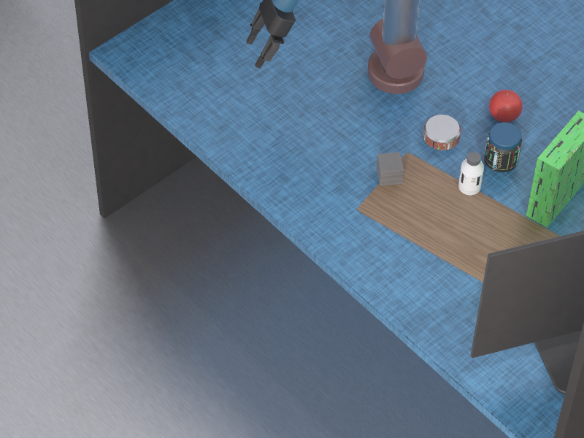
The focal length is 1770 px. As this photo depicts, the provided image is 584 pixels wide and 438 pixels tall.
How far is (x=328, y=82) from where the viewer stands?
4.181 metres

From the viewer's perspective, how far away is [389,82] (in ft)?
13.568

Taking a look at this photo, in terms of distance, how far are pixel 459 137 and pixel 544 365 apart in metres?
0.623

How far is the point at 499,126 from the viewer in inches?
156.71

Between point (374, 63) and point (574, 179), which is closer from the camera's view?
point (574, 179)

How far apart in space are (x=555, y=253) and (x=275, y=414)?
3.984 feet

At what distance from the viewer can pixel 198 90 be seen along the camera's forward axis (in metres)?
4.160

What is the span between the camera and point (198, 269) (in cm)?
464.1

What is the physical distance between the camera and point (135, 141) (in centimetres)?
460.8

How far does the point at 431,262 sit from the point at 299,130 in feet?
1.545

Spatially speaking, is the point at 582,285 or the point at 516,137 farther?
the point at 516,137

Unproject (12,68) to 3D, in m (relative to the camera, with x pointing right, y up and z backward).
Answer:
(-0.797, 0.428, -5.057)

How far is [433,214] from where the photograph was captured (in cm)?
394.6

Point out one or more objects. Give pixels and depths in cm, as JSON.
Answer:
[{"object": "block", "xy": [390, 168], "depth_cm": 395.6}, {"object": "bottle", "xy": [471, 174], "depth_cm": 392.2}]

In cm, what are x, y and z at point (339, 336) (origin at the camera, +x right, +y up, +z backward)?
(12.0, -30.1, -452.0)

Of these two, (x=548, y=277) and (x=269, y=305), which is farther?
(x=269, y=305)

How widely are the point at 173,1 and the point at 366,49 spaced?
1.612 ft

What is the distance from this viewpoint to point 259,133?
4081 mm
